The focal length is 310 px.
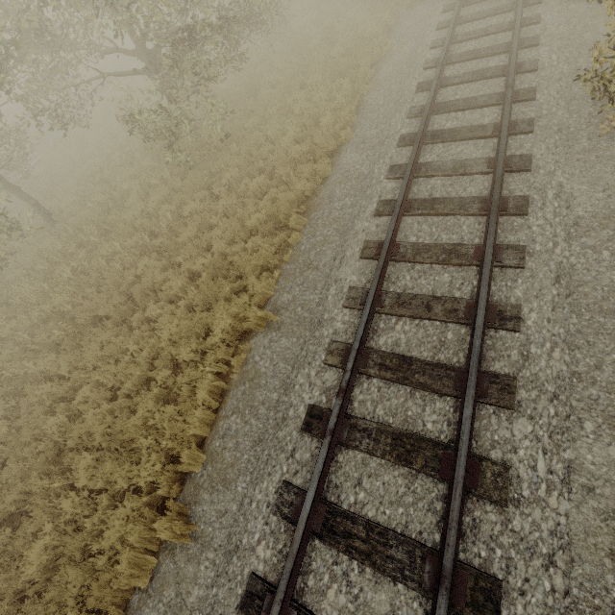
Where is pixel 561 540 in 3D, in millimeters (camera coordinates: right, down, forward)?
(2535, 2324, 3066)

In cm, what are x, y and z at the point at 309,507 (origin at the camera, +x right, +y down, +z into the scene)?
(3, 238, 366)

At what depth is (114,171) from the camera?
1197 cm

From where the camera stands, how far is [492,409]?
3.72 meters

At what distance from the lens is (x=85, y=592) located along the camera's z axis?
464 cm

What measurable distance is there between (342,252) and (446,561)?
4.65 metres

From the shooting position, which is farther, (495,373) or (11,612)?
(11,612)

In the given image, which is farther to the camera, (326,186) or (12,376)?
(12,376)

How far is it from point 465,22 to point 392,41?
2382mm

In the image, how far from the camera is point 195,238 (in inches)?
331

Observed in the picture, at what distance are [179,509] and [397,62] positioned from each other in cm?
1198

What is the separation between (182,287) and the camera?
773 centimetres

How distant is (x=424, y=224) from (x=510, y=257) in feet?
4.95

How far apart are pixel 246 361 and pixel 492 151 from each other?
608 centimetres

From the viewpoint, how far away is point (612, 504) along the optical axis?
122 inches

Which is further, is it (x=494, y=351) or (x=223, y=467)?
(x=223, y=467)

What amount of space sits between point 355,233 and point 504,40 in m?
6.55

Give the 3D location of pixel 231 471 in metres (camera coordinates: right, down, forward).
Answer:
(-1.14, 2.45, 4.59)

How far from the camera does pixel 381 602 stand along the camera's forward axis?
320 cm

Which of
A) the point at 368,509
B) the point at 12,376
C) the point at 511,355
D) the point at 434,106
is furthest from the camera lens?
the point at 12,376

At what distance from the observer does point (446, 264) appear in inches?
194

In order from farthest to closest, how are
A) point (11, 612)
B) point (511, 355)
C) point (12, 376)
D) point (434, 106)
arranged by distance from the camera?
point (12, 376) → point (434, 106) → point (11, 612) → point (511, 355)

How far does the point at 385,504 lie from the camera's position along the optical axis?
361 centimetres
